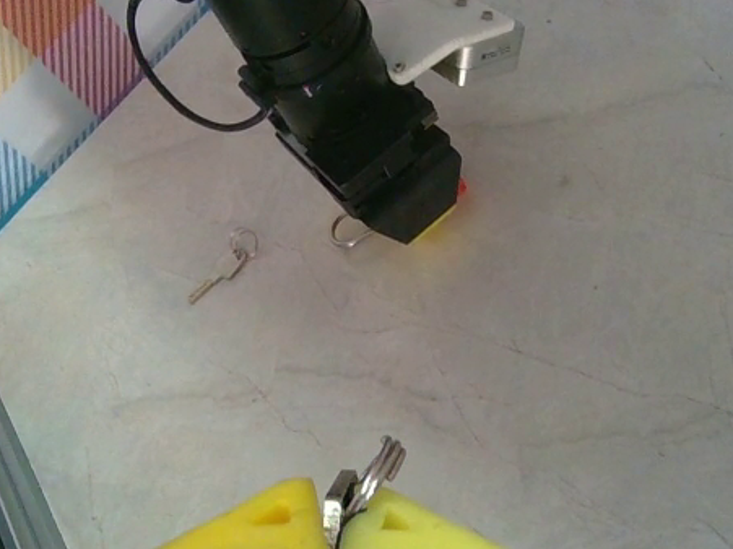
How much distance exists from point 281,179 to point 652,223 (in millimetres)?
255

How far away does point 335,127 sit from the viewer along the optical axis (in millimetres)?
302

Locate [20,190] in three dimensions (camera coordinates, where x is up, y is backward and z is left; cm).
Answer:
(9.2, -67.8, 38.2)

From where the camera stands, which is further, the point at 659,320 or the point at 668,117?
the point at 668,117

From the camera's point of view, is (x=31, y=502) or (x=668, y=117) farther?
(x=31, y=502)

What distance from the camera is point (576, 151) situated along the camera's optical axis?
36.8 cm

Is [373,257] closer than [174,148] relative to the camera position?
Yes

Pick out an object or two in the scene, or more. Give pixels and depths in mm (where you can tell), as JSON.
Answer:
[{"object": "ring", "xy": [225, 268]}, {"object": "small key", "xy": [366, 479], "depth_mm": 88}]

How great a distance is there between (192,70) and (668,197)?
472mm

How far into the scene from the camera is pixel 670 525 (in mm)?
253

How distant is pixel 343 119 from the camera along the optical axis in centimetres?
30.0

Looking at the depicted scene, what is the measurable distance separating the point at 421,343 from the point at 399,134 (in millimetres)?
113

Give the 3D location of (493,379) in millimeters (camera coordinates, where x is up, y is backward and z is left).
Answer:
(-51, -317, -62)

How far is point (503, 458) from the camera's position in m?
0.29

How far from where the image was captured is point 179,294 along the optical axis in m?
0.46

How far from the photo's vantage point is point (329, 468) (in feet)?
1.08

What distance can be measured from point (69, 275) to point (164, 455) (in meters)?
0.23

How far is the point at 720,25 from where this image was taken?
0.37 m
